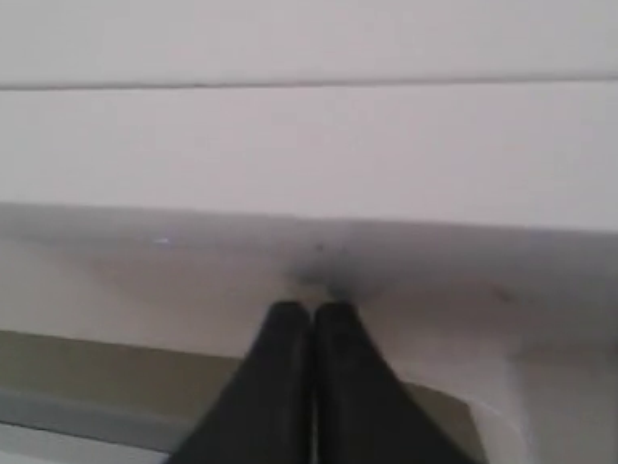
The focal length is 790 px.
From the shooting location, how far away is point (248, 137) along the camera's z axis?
12.5 centimetres

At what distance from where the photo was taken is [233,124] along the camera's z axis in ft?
0.419

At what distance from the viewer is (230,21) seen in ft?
0.465

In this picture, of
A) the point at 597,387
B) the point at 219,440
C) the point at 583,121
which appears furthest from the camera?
the point at 597,387

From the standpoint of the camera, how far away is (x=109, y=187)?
0.128 m

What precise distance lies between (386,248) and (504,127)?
0.024 m

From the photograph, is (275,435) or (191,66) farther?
(191,66)

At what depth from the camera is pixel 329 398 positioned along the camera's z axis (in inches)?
3.69

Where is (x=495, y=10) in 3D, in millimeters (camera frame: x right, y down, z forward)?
(30, -36, 126)

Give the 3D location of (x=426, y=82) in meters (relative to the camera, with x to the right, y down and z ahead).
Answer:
(0.018, -0.023, 0.121)

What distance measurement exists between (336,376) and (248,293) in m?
0.044

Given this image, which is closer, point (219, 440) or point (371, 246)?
point (219, 440)

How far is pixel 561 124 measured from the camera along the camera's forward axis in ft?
0.363

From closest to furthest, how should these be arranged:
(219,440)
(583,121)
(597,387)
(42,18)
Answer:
(219,440) → (583,121) → (597,387) → (42,18)

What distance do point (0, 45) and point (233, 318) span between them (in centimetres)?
7.2

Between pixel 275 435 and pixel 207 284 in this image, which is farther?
pixel 207 284

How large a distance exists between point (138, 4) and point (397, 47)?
0.184 ft

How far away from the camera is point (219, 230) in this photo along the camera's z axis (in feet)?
0.401

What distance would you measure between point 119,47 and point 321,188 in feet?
0.183

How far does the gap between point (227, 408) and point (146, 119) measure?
63 mm

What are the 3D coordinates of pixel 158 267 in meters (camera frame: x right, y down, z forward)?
(-0.026, 0.006, 0.136)

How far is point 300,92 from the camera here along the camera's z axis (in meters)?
0.127

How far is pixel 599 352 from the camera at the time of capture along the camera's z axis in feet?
0.398
